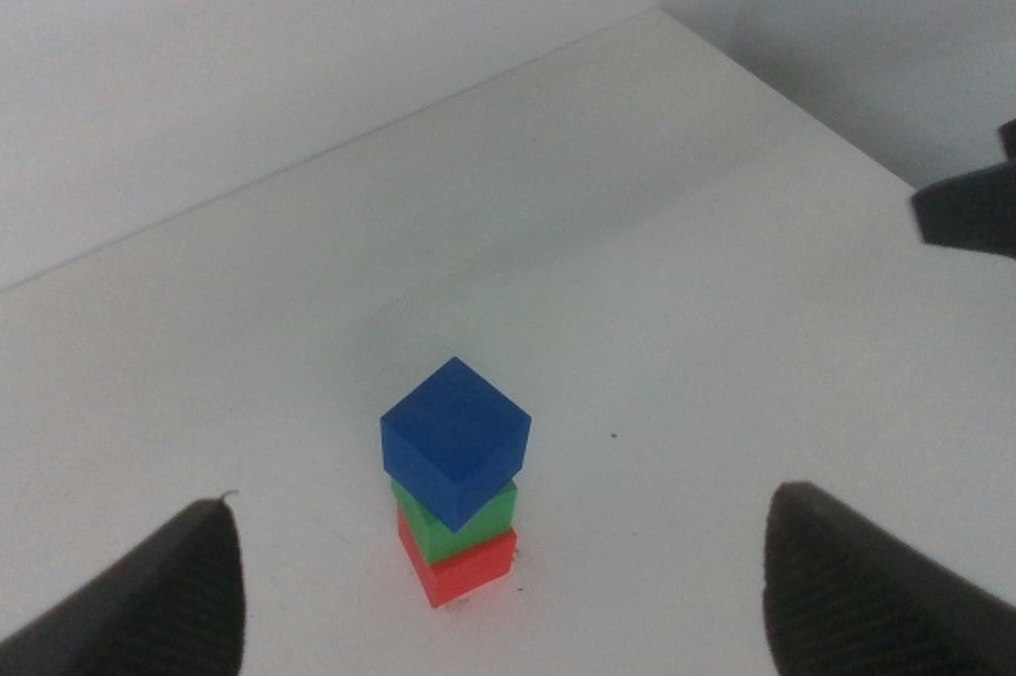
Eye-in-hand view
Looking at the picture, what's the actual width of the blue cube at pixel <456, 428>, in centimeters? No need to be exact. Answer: 6
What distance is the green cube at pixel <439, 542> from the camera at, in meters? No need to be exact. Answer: 0.43
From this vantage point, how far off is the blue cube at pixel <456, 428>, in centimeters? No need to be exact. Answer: 39
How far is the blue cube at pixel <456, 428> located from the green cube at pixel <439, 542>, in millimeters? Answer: 73
